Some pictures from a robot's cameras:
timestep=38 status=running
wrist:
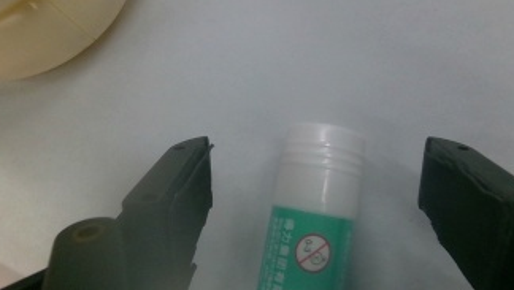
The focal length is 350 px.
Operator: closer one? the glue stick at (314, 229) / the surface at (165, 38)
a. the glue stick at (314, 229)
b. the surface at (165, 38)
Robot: a. the glue stick at (314, 229)
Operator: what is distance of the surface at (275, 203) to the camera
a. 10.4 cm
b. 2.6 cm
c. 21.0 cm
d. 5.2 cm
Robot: a. 10.4 cm
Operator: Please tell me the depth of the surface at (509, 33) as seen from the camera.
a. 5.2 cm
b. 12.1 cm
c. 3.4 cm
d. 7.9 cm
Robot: b. 12.1 cm
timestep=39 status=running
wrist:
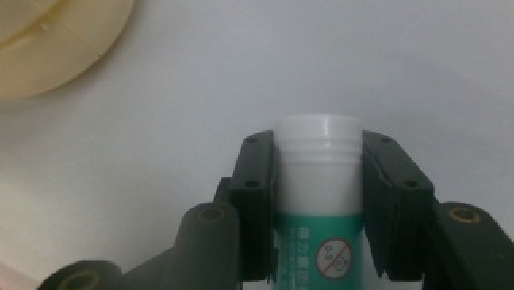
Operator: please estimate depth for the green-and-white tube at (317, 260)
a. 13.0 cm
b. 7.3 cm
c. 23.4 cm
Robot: b. 7.3 cm
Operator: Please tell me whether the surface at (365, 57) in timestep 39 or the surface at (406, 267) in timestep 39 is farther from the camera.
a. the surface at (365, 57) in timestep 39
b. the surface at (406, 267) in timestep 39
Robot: a. the surface at (365, 57) in timestep 39
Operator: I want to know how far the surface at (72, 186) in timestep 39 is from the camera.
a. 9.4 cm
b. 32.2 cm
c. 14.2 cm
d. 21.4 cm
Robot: c. 14.2 cm
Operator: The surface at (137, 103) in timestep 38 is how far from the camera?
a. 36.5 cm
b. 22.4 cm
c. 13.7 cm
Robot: c. 13.7 cm
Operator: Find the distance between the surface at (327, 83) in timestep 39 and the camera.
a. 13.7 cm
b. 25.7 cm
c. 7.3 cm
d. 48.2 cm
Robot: a. 13.7 cm
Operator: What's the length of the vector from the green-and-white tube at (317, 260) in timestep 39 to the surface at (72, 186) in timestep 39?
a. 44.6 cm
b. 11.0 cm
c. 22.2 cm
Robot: b. 11.0 cm
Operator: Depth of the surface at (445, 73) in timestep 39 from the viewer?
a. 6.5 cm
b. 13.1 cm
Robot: b. 13.1 cm
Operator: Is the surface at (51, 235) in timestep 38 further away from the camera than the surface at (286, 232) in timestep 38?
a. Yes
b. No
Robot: a. Yes
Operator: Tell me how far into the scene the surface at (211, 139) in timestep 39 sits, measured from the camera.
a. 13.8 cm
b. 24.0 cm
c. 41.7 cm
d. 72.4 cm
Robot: a. 13.8 cm
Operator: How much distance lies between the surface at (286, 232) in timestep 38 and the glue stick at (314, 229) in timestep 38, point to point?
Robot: 0.8 cm
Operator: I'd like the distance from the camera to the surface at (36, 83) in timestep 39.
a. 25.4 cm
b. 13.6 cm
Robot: b. 13.6 cm
